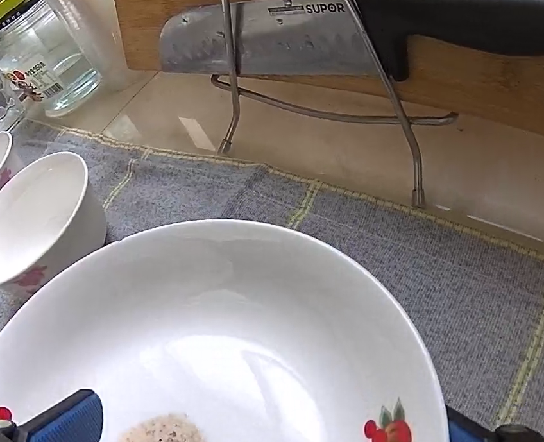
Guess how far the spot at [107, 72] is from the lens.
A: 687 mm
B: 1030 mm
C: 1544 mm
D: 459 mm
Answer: D
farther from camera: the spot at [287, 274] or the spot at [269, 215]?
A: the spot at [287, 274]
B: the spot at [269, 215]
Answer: B
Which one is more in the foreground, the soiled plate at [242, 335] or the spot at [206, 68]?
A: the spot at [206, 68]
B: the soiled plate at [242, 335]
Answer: B
